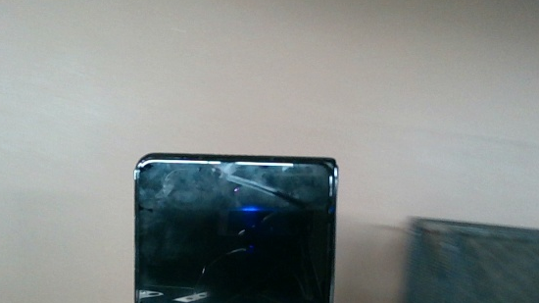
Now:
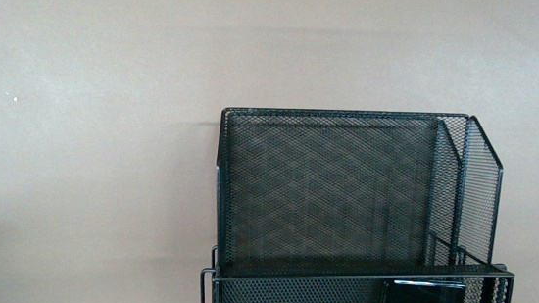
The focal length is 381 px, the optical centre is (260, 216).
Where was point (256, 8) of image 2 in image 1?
[450, 113]
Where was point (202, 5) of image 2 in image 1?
[398, 104]
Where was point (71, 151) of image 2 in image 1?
hidden
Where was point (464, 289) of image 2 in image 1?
out of view
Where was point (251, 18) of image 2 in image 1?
[444, 122]
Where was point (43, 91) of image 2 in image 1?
hidden
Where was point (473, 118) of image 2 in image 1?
out of view
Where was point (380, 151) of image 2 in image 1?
out of view
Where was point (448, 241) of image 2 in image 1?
out of view
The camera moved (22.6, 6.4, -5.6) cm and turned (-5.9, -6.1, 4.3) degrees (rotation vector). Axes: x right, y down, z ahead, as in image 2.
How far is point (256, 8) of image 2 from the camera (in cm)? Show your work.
In image 1: (450, 113)
Lens distortion: small
Without the rotation = (450, 113) rotated by (5.9, 6.1, -4.3) degrees = (501, 44)
Shift in x = 501 − 256 = 245 px
Pixels from centre = 501 − 260 = 241 px
Depth = (focal length × move right − pixels from centre × move ahead) ÷ shift = (381 × 22.6 − 241 × (-5.6)) ÷ 245 = (8610.6 − (-1349.6)) ÷ 245 = 9960.2 ÷ 245 = 40.7 cm
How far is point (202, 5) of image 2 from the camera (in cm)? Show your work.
In image 1: (398, 104)
Lens distortion: small
Without the rotation = (398, 104) rotated by (5.9, 6.1, -4.3) degrees = (441, 41)
Shift in x = 441 − 202 = 239 px
Pixels from centre = 441 − 260 = 181 px
Depth = (focal length × move right − pixels from centre × move ahead) ÷ shift = (381 × 22.6 − 181 × (-5.6)) ÷ 239 = (8610.6 − (-1013.6)) ÷ 239 = 9624.2 ÷ 239 = 40.3 cm
